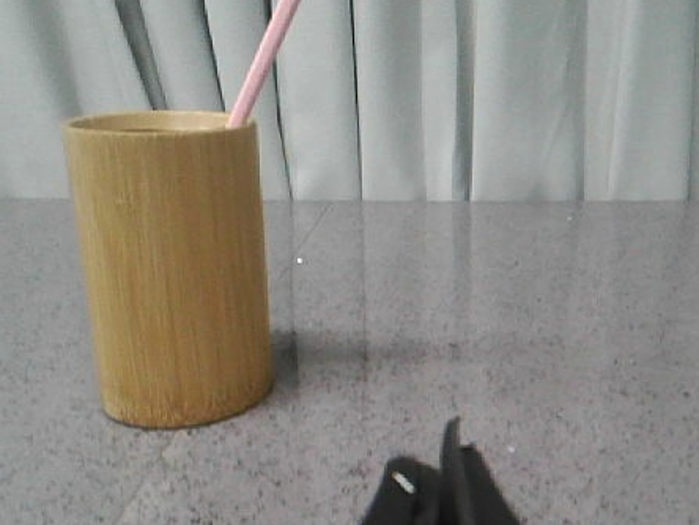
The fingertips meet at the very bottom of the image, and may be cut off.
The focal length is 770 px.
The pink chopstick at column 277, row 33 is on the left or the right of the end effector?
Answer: Left.
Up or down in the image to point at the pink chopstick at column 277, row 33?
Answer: Up.
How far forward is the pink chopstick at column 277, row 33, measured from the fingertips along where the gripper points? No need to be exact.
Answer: ~25 centimetres.
